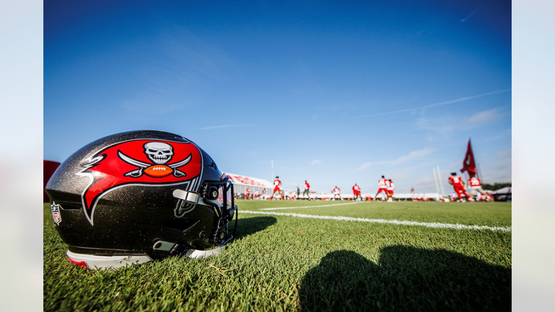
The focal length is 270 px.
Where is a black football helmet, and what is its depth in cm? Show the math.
Position in the image: (141, 200)
Edges: (51, 202), (232, 199)
Apparent size = √((232 - 51)² + (202 - 199)²) = 181 px
Actual size ≈ 29.0 cm
Distance from the camera = focal length × actual size / apparent size = 270 × 29.0 / 181 = 43.3 cm
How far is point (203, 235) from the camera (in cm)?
48.5
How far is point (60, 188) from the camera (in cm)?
40.9
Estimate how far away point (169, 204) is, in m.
0.437
